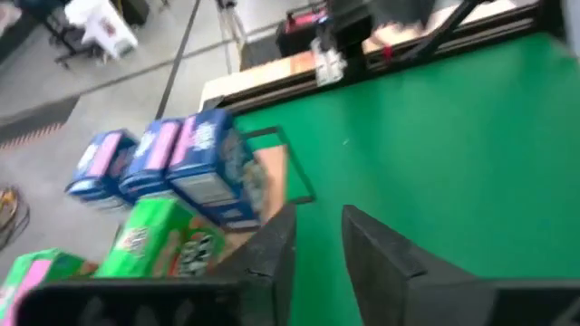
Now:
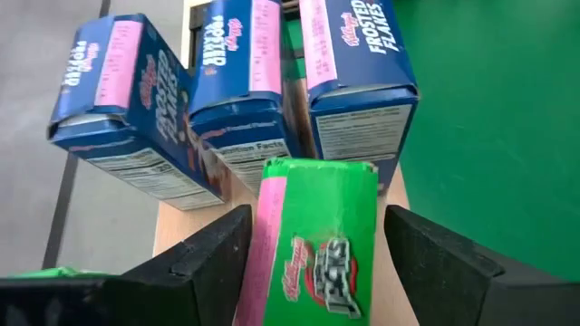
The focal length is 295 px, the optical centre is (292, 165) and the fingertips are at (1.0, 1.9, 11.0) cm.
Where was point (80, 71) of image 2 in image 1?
[87, 158]
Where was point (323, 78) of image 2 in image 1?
[178, 161]
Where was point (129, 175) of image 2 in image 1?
[106, 212]
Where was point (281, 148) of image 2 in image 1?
[175, 194]
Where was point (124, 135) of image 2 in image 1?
[99, 189]
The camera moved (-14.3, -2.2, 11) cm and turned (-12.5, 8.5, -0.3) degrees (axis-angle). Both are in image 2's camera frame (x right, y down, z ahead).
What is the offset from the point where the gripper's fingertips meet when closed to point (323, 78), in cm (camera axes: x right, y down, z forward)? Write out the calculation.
Match in image 1: (178, 161)
Lens distortion: small
Without the rotation = (178, 161) rotated by (12.5, -8.5, 0.3) degrees = (120, 92)
Disparity in x = 120 − 323 = -203 px
Pixels from centre = 120 − 292 = -172 px
Depth = (focal length × move right − pixels from centre × move ahead) ÷ disparity = (295 × (-14.3) − (-172) × 11) ÷ (-203) = (-4218.5 − (-1892)) ÷ (-203) = -2326.5 ÷ (-203) = 11.5 cm
Right of the camera = (x − centre x) × depth ÷ focal length = (323 − 292) × 11.5 ÷ 295 = 1.2 cm
Down from the camera = (y − centre y) × depth ÷ focal length = (78 − 165) × 11.5 ÷ 295 = -3.4 cm
From the fingertips = (right, down, depth) − fingertips = (1.2, -3.4, 11.5) − (1.0, 1.9, 11.0) = (0.2, -5.3, 0.5) cm
Between the fingers? no
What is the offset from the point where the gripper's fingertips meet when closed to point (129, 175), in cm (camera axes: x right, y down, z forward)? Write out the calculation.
Match in image 1: (106, 212)
Lens distortion: small
Without the rotation = (106, 212) rotated by (12.5, -8.5, 0.3) degrees = (41, 148)
Disparity in x = 41 − 129 = -88 px
Pixels from centre = 41 − 292 = -251 px
Depth = (focal length × move right − pixels from centre × move ahead) ÷ disparity = (295 × (-14.3) − (-251) × 11) ÷ (-88) = (-4218.5 − (-2761)) ÷ (-88) = -1457.5 ÷ (-88) = 16.6 cm
Right of the camera = (x − centre x) × depth ÷ focal length = (129 − 292) × 16.6 ÷ 295 = -9.2 cm
Down from the camera = (y − centre y) × depth ÷ focal length = (175 − 165) × 16.6 ÷ 295 = 0.6 cm
From the fingertips = (right, down, depth) − fingertips = (-9.2, 0.6, 16.6) − (1.0, 1.9, 11.0) = (-10.2, -1.3, 5.6) cm
Between the fingers? no
